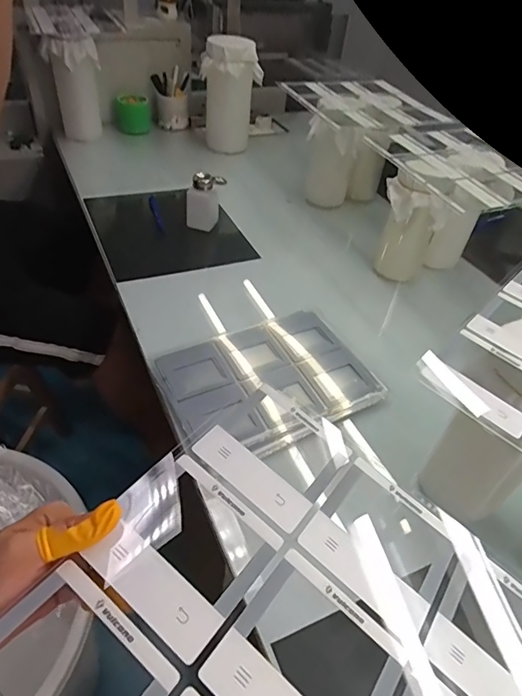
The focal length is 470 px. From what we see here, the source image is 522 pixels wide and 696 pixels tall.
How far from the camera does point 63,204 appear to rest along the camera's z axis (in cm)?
108.9

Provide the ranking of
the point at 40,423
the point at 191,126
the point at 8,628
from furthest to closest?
the point at 191,126
the point at 40,423
the point at 8,628

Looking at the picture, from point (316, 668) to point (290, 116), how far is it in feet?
5.93

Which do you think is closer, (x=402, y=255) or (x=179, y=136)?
(x=402, y=255)

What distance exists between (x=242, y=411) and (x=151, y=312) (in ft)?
1.22

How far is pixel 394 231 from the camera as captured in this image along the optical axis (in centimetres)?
90.5

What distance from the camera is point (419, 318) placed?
3.378ft

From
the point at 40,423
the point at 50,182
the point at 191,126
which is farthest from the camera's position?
the point at 191,126

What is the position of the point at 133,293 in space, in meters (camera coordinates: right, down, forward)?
(-0.238, -0.101, 0.878)

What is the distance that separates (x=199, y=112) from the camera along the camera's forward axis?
1584 millimetres

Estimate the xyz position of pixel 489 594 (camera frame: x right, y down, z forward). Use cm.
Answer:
(39.3, 42.6, 80.9)

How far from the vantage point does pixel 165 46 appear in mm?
1395

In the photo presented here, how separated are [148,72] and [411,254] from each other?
100.5 cm

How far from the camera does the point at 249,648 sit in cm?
24.9

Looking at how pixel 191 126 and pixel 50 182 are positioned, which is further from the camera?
pixel 191 126

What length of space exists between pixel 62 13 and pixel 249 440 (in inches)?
55.23

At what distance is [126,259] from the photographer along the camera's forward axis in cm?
107.1

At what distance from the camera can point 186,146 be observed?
1.51 m

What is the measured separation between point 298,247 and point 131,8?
95.5 centimetres

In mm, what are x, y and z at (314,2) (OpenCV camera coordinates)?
(257, -1655, 2250)

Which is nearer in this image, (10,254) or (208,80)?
(10,254)

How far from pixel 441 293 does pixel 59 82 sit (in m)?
1.11

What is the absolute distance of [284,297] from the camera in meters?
1.33
